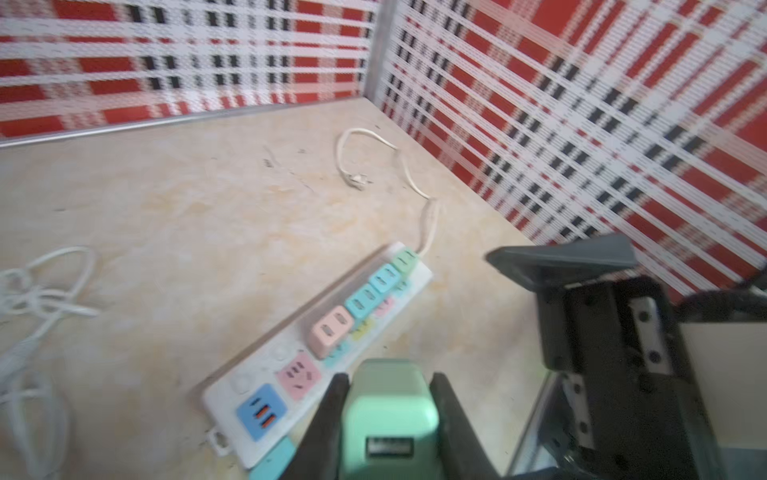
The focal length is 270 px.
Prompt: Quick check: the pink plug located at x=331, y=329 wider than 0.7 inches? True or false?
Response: True.

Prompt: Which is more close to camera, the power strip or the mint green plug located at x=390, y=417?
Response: The mint green plug.

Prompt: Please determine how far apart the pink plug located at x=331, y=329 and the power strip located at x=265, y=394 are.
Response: Approx. 3.3 inches.

